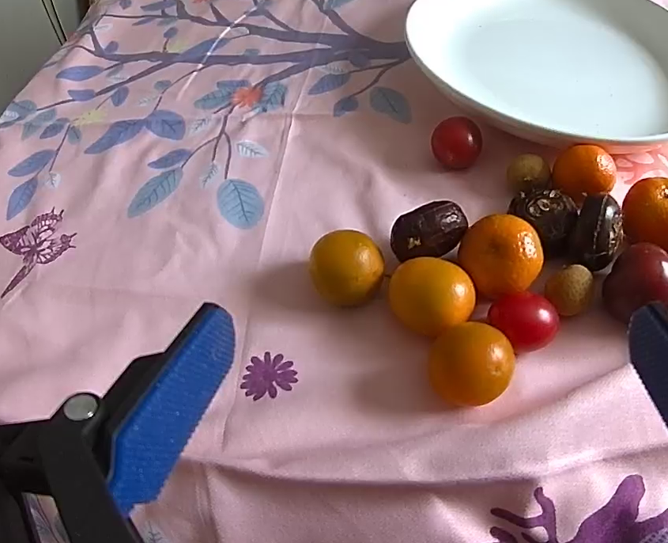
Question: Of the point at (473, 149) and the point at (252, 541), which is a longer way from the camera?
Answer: point at (473, 149)

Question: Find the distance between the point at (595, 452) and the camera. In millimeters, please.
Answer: 160

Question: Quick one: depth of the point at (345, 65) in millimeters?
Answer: 358

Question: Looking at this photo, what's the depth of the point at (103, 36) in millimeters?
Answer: 448

